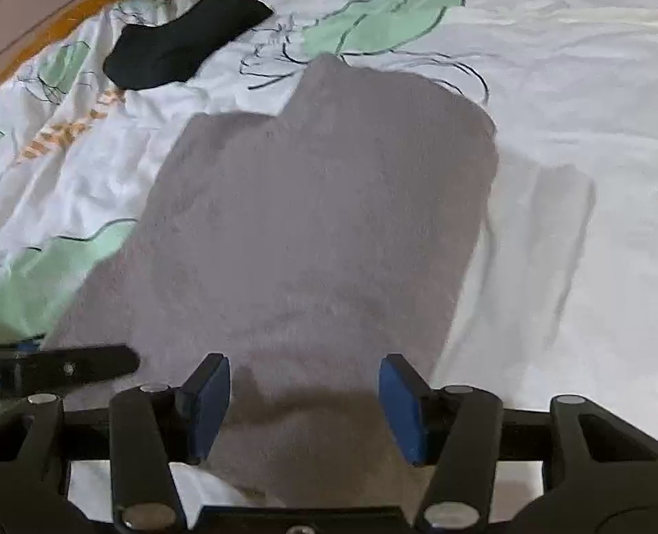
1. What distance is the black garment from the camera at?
68.9 cm
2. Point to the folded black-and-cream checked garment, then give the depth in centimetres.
I can't tell, because I don't see any folded black-and-cream checked garment.
